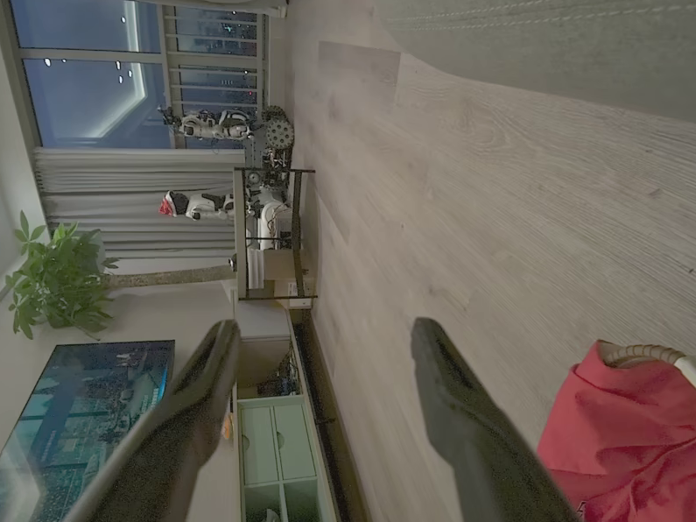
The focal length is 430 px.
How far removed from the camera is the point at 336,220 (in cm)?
200.4

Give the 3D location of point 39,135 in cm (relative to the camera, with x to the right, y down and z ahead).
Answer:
(-271.3, -110.6, 365.0)

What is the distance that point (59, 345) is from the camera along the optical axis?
2672 millimetres

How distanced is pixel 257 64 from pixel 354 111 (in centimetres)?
244.8

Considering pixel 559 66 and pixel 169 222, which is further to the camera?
pixel 169 222

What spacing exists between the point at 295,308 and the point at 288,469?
1079mm

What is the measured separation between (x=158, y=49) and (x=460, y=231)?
3.604 metres

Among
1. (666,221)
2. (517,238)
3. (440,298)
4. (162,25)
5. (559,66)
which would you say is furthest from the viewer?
(162,25)

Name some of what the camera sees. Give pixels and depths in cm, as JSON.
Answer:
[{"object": "television", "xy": [78, 430], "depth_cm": 213.7}]

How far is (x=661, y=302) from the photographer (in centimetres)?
50.8

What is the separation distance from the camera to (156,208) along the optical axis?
3.737 metres

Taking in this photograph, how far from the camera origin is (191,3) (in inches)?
125.18

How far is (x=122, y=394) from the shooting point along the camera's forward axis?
7.700 ft

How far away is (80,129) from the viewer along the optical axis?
3691 mm

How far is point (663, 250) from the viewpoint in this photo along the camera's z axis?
50.3cm

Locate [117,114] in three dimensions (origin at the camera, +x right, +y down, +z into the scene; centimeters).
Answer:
(-202.2, -128.6, 369.8)

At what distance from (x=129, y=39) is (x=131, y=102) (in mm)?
494

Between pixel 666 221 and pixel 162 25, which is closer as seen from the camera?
pixel 666 221
